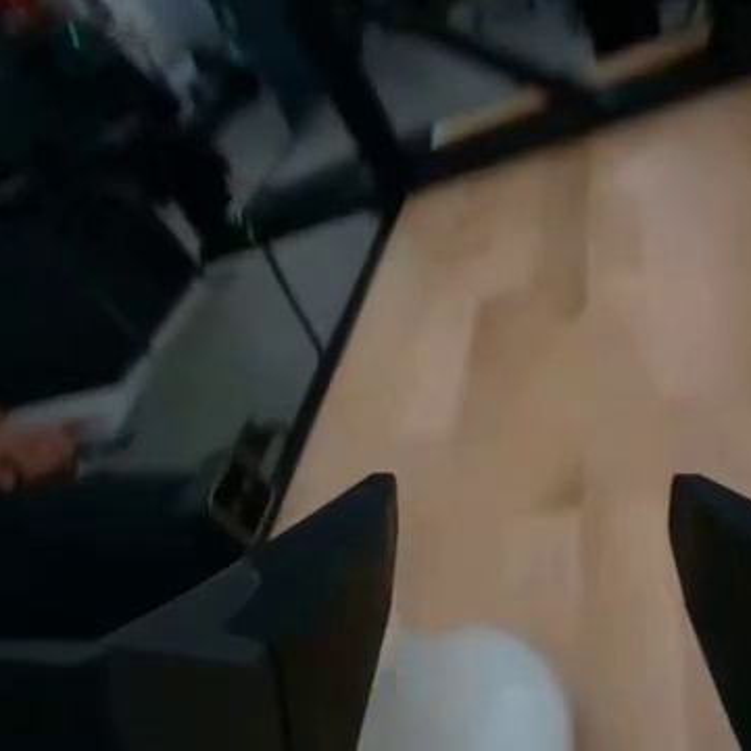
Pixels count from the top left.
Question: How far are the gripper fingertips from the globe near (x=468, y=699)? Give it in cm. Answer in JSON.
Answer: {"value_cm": 22.0}

